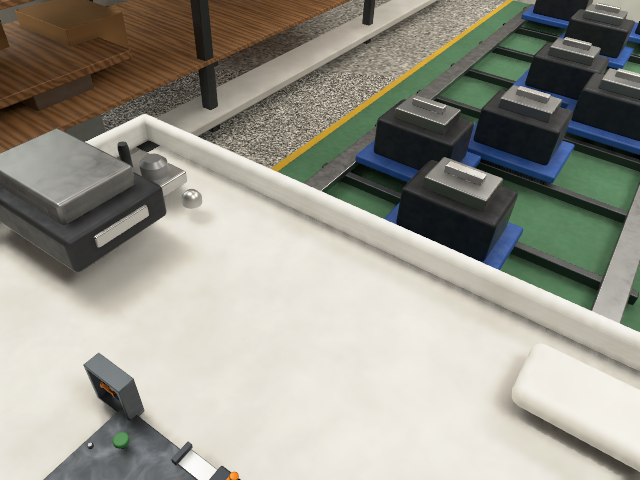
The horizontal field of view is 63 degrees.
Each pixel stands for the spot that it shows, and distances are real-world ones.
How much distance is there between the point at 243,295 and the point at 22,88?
2076 mm

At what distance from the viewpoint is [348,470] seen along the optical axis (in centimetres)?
137.0

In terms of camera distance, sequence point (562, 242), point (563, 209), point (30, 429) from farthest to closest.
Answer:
point (563, 209)
point (562, 242)
point (30, 429)

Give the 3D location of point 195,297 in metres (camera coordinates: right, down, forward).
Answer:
(-0.430, 0.199, 1.796)

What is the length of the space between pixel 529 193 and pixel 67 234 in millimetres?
3074

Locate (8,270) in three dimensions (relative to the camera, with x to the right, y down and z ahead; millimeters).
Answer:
(-1110, 109, 1852)

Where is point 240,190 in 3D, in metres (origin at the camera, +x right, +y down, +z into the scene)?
(-0.347, -0.216, 2.266)

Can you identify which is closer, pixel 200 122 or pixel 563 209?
pixel 563 209

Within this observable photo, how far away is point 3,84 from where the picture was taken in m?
2.949

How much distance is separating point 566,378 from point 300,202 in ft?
3.757

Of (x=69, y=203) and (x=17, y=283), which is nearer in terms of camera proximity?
(x=69, y=203)

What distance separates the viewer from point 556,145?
11.667 ft

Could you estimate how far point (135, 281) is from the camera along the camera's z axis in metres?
1.839

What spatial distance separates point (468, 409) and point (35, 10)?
12.244 feet

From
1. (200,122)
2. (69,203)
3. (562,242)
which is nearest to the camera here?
(69,203)

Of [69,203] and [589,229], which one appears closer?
[69,203]

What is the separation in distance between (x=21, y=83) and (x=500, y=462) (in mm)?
3080

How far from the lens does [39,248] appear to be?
1.942 meters

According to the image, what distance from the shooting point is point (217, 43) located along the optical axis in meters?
3.976

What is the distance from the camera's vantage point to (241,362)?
1606mm

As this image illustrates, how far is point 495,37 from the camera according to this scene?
559.5cm

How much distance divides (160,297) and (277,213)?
609 millimetres

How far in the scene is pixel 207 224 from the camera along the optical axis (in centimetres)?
208.7
